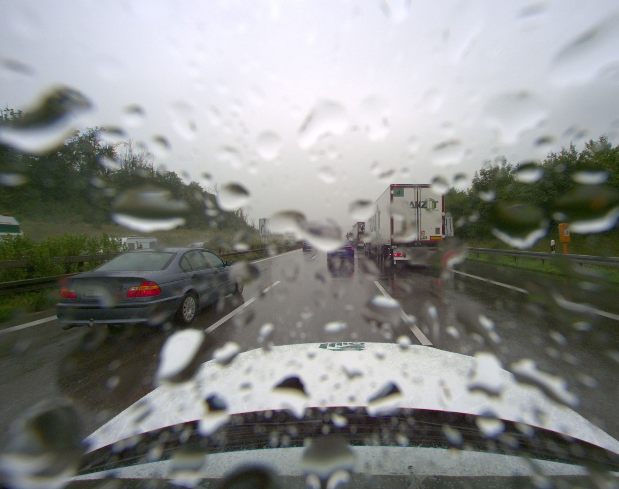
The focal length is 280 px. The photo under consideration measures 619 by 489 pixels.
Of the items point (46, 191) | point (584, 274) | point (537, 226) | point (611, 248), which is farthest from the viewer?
point (46, 191)

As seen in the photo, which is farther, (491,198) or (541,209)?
(491,198)

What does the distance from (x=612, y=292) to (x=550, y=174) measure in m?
10.9

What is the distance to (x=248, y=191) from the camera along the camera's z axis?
31.1 m

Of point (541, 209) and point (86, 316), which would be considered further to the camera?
point (541, 209)

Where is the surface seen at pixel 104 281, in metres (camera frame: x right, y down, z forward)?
(-2.87, 0.51, 4.32)

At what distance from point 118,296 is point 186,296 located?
118 centimetres

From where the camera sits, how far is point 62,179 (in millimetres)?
78754

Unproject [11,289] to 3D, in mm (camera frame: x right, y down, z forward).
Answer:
(-6477, 959, 6916)

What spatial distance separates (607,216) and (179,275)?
18259 millimetres

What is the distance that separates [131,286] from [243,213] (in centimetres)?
2762

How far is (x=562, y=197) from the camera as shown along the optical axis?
15286 mm

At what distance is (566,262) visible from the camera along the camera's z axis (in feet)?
35.8

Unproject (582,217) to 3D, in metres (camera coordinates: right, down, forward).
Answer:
(15.13, -1.46, 13.92)

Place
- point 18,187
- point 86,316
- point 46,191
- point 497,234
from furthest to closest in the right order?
point 46,191 → point 18,187 → point 497,234 → point 86,316

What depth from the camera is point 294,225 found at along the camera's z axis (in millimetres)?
31988

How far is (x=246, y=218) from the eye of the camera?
31.3m

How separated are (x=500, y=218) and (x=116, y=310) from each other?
24.5 m

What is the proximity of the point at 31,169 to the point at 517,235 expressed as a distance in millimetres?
100218

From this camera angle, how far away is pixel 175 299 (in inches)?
186

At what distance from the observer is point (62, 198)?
77.7m

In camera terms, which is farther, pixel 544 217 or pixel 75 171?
pixel 75 171

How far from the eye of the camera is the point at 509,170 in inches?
888
